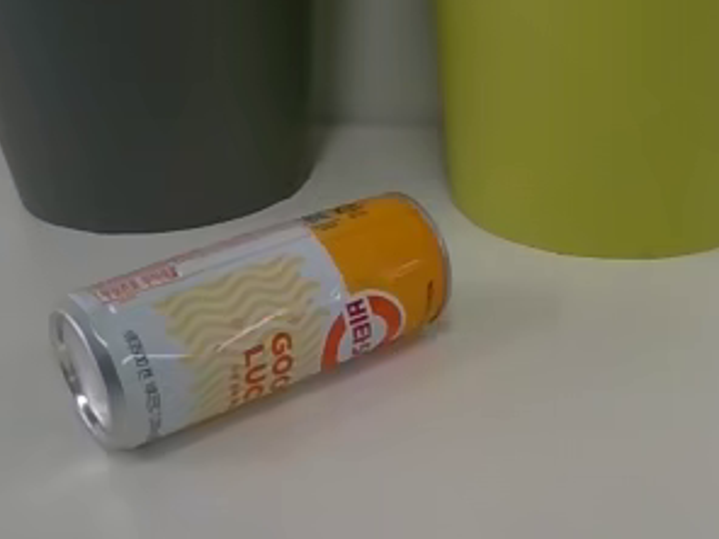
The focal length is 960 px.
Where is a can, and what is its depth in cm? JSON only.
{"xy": [166, 348], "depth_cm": 29.1}
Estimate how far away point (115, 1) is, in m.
0.388
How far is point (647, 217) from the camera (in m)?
0.410
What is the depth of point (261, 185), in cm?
47.5
